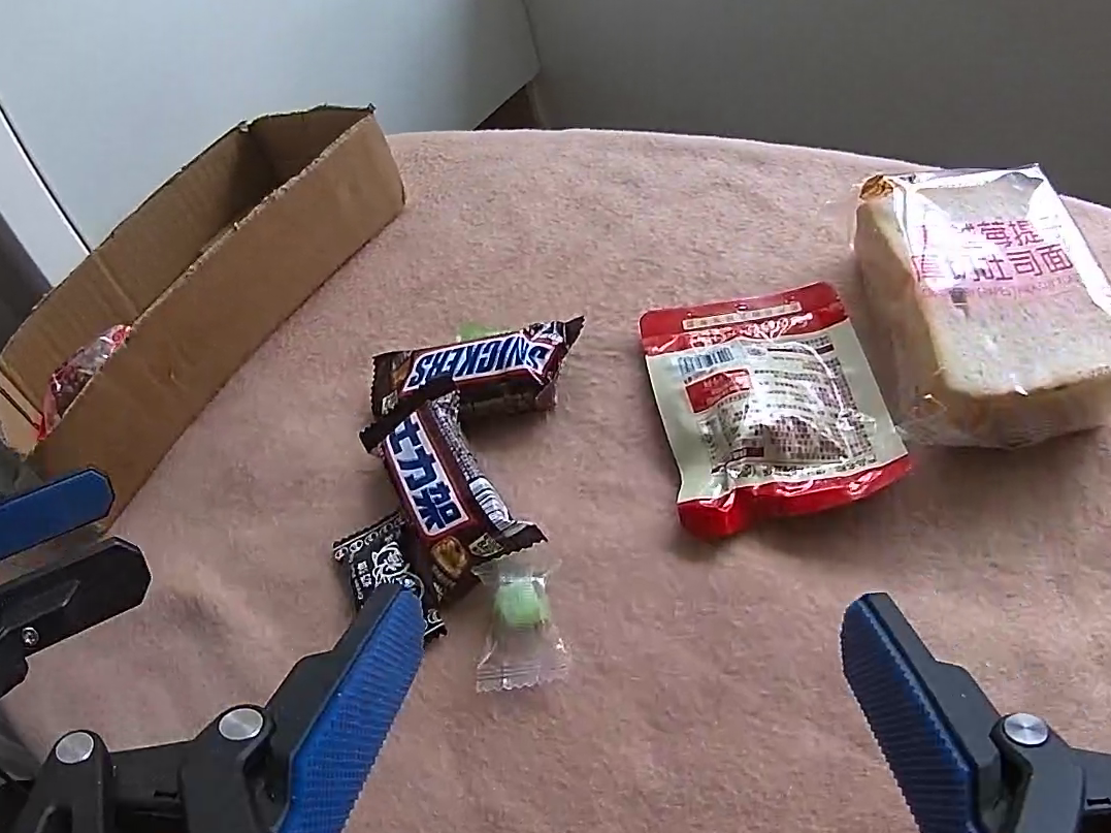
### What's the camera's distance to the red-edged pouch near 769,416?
~19.4 centimeters

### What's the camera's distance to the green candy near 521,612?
~17.2 centimeters

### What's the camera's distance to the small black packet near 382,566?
~18.8 centimeters

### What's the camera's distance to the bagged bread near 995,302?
~18.3 centimeters

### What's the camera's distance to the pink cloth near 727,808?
~13.8 centimeters

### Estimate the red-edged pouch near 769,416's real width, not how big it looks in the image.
~7.5 centimeters

